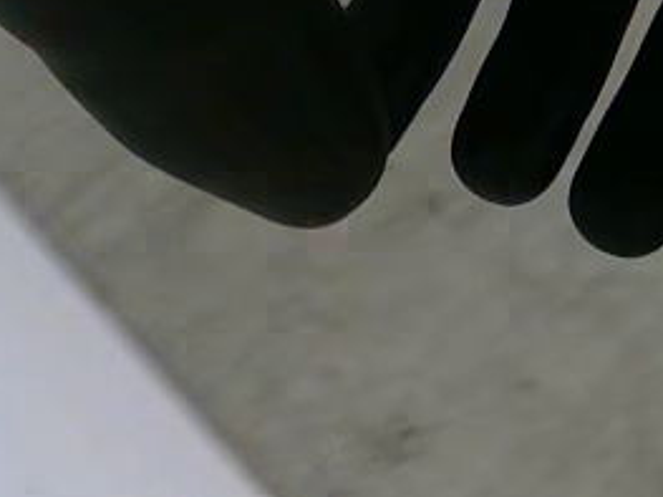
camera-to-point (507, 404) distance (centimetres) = 49.9
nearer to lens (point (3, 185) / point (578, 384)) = point (578, 384)
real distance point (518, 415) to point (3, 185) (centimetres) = 30.8
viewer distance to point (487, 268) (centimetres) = 50.9
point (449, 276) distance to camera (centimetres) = 51.3
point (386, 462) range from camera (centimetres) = 51.2
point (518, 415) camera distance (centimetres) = 49.7
